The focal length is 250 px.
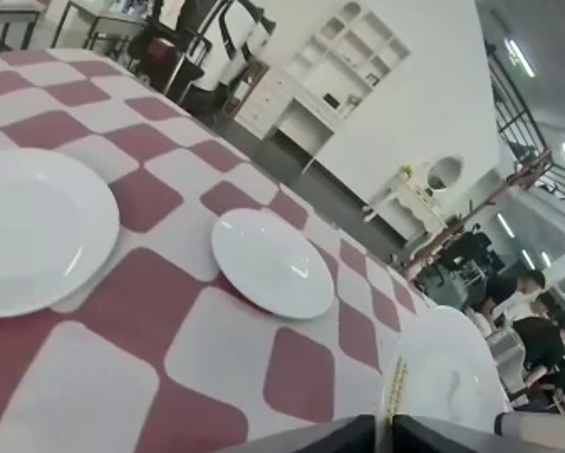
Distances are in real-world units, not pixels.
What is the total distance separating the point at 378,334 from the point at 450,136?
3.737m

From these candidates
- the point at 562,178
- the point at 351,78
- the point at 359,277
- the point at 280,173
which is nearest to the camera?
the point at 359,277

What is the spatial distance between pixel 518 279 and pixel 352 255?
2292mm

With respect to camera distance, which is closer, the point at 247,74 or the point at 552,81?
the point at 247,74

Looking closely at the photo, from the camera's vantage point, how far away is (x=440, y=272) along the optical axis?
3.826 meters

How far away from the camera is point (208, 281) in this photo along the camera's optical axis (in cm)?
23.1

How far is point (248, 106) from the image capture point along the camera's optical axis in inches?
115.69

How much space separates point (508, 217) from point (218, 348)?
23.026ft

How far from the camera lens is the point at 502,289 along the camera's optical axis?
164.0cm

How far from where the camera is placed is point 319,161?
3574 mm

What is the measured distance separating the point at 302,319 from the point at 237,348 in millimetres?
84

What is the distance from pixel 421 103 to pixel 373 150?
89.0 centimetres

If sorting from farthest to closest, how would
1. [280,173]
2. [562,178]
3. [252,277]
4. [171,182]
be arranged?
[562,178]
[280,173]
[171,182]
[252,277]

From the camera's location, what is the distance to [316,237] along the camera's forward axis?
1.352 ft

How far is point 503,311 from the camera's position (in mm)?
2013

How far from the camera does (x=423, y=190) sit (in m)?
3.313

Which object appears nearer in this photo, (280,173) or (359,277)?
(359,277)

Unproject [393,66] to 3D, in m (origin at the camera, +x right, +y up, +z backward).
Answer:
(1.172, 2.055, -2.840)

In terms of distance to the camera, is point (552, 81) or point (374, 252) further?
point (552, 81)

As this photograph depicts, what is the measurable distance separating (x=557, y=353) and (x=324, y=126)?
3526 millimetres

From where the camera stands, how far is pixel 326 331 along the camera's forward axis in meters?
0.258

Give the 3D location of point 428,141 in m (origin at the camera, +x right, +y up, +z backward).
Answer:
(1.874, 1.271, -3.130)

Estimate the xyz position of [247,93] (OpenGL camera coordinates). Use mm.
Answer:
(-439, 1442, -2876)
